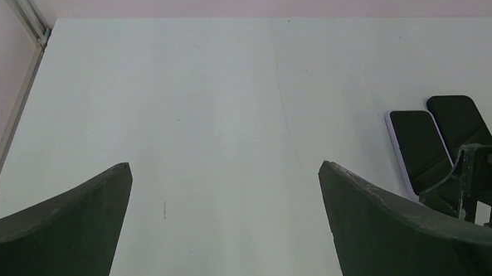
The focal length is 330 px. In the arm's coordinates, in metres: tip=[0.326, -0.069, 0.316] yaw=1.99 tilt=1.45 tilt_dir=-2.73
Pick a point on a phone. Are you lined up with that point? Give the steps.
Phone: at (421, 151)
Spot straight below the gripper: (225, 269)
Offset right in the image ~ 0.298 m
Offset up in the image ~ 0.161 m
Image right, in the arm's axes = (cos(yaw), sin(yaw)) = (cos(1.99), sin(1.99)) = (-0.407, 0.913)
Image up, in the arm's axes = (-sin(yaw), cos(yaw)) = (-0.913, -0.407)
Move = offset right * image right + offset up * image up = 0.298 * (-0.407, 0.913) + 0.161 * (-0.913, -0.407) = (-0.268, 0.207) m
New position = tip + move = (0.326, -0.069) + (-0.268, 0.207) = (0.058, 0.138) m
Distance to move = sqrt((-0.268)**2 + 0.207**2) = 0.339 m
Lined up (within 0.02 m)? 0.339 >= 0.02, so no
